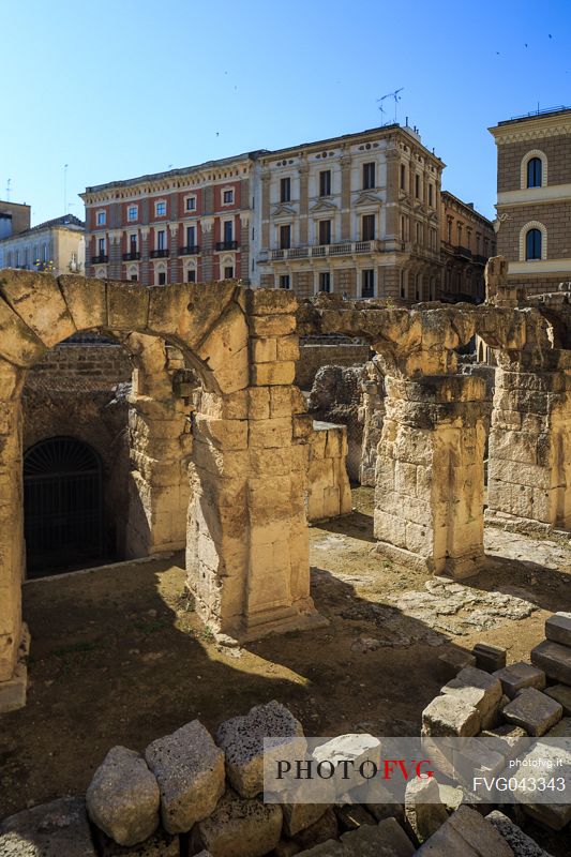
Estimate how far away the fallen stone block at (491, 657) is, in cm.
600.0
